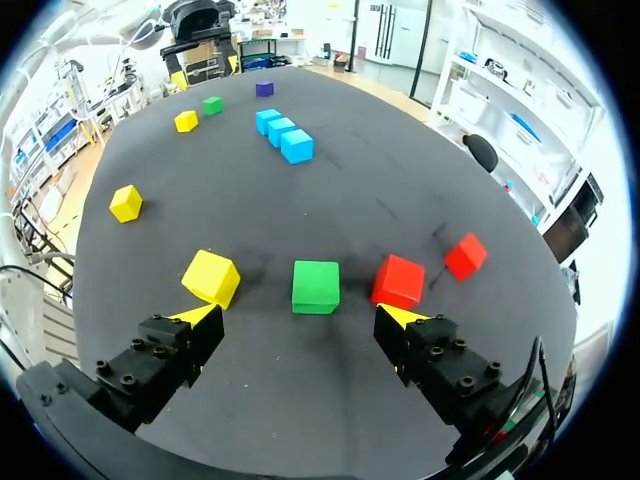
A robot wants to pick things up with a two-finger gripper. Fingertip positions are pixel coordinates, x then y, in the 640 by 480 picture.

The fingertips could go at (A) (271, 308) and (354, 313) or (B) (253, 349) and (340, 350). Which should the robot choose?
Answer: A

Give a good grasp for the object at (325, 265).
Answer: [[278, 291], [348, 293]]

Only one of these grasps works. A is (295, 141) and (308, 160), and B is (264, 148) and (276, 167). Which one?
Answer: A

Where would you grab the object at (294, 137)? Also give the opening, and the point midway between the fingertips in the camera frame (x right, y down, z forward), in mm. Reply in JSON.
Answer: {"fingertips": [[277, 156], [314, 147]], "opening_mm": 51, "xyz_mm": [-13, -102, 250]}

